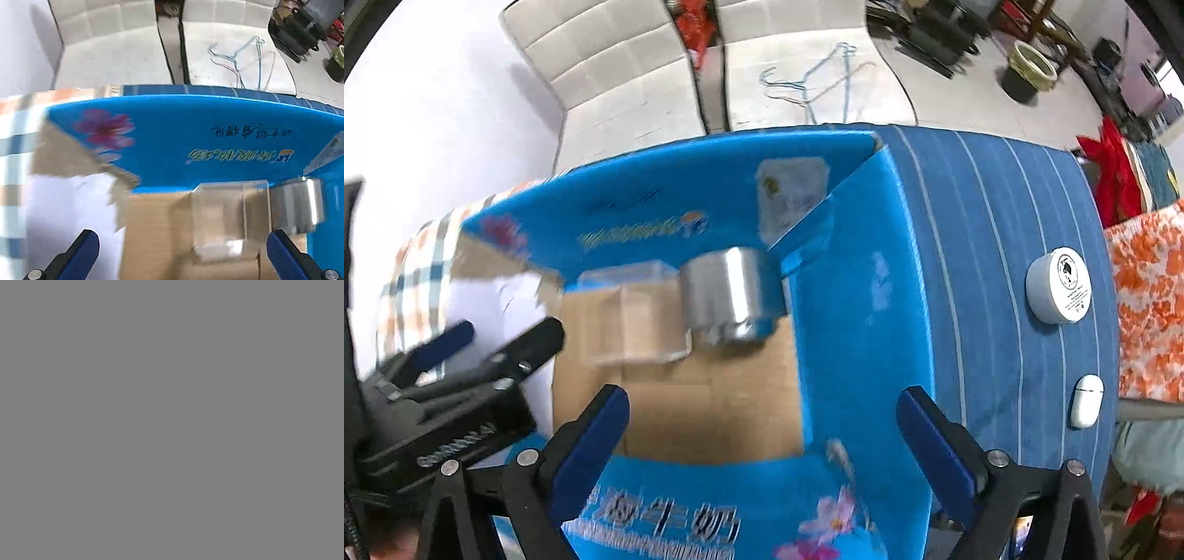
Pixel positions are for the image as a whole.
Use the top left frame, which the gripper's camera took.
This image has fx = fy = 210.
For the shiny metal cup seen at (298,208) and the point at (90,10), which is farther from the camera?
Answer: The point at (90,10), by depth.
What's the distance between the shiny metal cup seen at (298,208) and the point at (265,43)?
Answer: 829 mm
Work out how far the point at (174,279) is from the camera's viewpoint.
Answer: Looks like 197 mm.
How far off is the point at (265,43) from whoever took this picture?
Answer: The camera is 770 mm from the point at (265,43).
